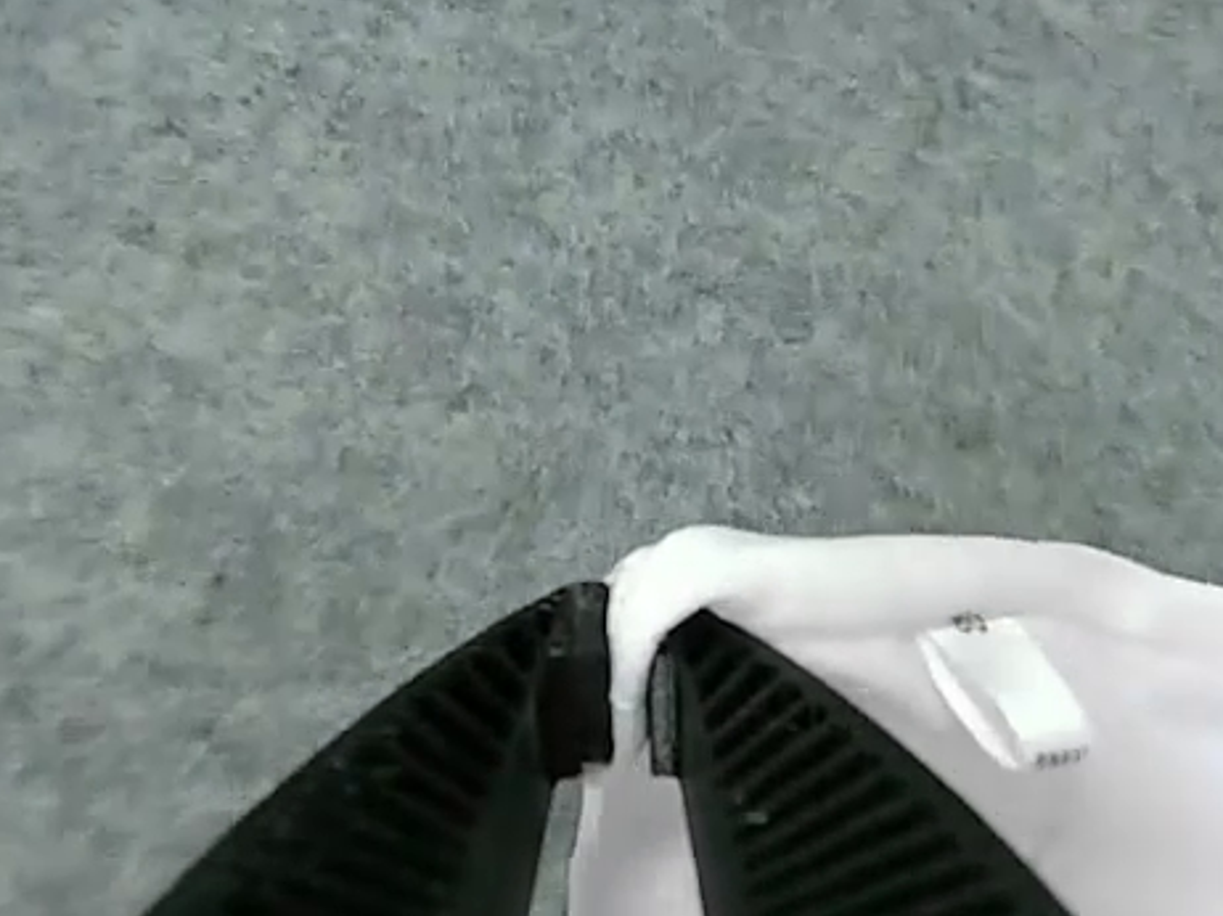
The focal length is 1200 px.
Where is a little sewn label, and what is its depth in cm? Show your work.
Pixel: (1004, 689)
Endpoints: (962, 724), (1048, 661)
Size in pixels = √((1048 - 962)² + (724 - 661)²) = 107 px
Actual size ≈ 1.3 cm
Depth = focal length · actual size / size in pixels = 1200 · 1.3 / 107 = 14.6 cm
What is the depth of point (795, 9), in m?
0.232
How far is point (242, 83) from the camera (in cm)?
20.2
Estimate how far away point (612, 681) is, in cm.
12.7
